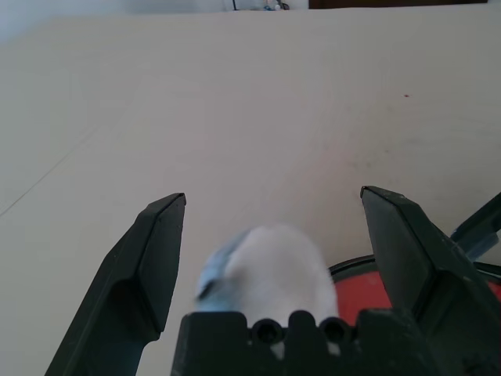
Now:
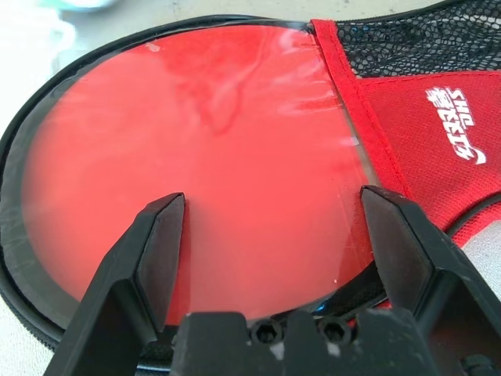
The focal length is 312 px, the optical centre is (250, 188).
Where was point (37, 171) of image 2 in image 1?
out of view
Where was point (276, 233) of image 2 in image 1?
out of view
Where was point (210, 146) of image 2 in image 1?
out of view
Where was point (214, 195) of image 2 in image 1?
out of view
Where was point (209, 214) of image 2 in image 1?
out of view
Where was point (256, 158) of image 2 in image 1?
out of view
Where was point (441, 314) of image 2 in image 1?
on the gripper
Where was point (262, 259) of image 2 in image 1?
out of view
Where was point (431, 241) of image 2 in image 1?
on the gripper
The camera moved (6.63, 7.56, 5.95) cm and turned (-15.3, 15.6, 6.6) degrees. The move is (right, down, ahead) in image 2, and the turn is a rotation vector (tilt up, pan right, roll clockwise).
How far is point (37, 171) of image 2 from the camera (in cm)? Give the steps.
Same point in image 1: out of view, so can't triangulate
Depth ~ 15.2 cm
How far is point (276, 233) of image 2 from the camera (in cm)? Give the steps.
Same point in image 1: out of view, so can't triangulate
Depth ~ 13.8 cm
